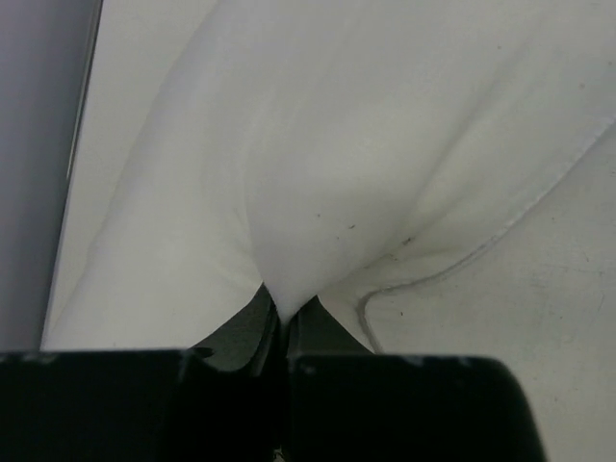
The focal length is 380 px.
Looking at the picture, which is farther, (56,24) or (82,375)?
(56,24)

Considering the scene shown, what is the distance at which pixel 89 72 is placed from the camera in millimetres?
427

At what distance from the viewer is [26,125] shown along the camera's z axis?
1.283 ft

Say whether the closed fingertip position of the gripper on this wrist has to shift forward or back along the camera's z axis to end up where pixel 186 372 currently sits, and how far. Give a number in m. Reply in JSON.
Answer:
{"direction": "back", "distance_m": 0.114}

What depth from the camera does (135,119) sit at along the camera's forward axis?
407mm

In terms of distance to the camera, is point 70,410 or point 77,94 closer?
point 70,410

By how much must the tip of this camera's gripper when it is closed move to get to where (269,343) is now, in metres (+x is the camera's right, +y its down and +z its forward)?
(-0.003, 0.006, -0.068)

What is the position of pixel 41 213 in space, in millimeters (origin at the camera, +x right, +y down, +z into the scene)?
(-301, -25, 426)

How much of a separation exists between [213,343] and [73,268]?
1.327 ft

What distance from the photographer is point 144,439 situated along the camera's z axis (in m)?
0.029

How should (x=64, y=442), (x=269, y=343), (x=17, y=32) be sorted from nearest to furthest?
(x=64, y=442), (x=269, y=343), (x=17, y=32)

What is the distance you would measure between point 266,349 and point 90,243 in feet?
1.315

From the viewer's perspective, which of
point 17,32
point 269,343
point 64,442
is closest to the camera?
point 64,442

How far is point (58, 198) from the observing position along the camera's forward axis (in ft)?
1.432

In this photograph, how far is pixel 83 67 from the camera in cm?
43.6

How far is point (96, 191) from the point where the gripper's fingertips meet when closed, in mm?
349

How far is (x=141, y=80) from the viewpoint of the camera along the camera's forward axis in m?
0.407

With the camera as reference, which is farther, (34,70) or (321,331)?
(34,70)

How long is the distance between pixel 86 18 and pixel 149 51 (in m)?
0.104

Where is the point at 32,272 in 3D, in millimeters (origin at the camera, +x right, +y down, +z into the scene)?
(-312, 43, 426)

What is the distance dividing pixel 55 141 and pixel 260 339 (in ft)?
1.502

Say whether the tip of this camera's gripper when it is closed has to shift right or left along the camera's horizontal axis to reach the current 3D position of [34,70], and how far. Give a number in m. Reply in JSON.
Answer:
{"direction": "left", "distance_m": 0.278}

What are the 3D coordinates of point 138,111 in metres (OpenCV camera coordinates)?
(-0.182, -0.134, 0.406)

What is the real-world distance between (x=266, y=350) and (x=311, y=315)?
0.023 m

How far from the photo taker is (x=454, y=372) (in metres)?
0.032

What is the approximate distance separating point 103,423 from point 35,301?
19.99 inches

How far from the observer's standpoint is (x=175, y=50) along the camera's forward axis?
40.3cm
